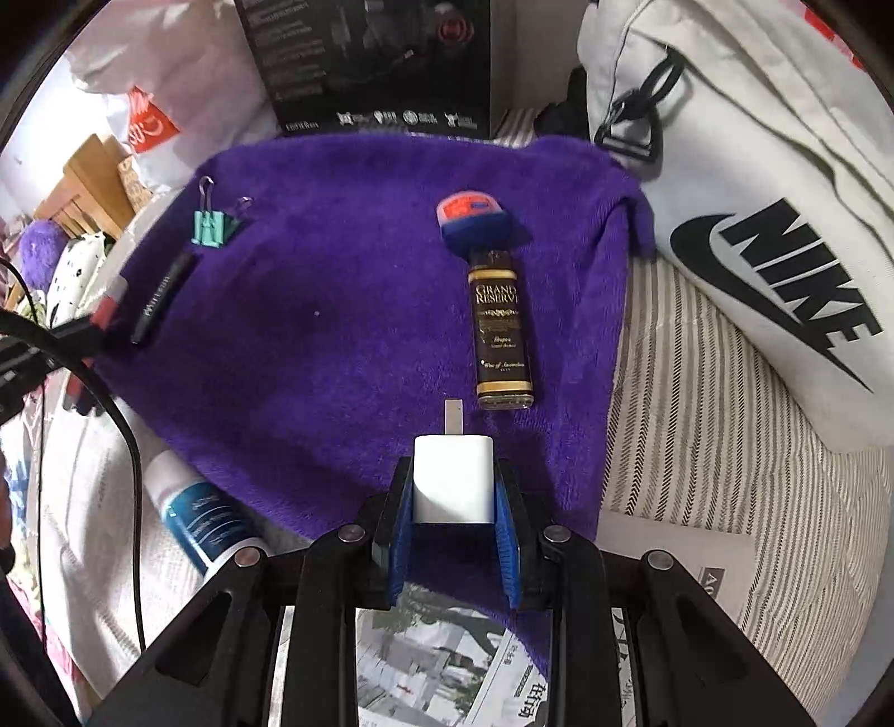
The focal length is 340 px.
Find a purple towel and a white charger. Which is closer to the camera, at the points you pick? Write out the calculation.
Purple towel: pixel (314, 344), depth ~ 15.9 cm
White charger: pixel (451, 463), depth ~ 10.7 cm
Depths: 10.7 < 15.9
Closer: white charger
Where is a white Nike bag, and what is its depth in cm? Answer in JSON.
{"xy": [724, 198], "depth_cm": 10.2}
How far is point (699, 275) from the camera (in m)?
0.147
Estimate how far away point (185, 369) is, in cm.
16.0
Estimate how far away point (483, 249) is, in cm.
16.3
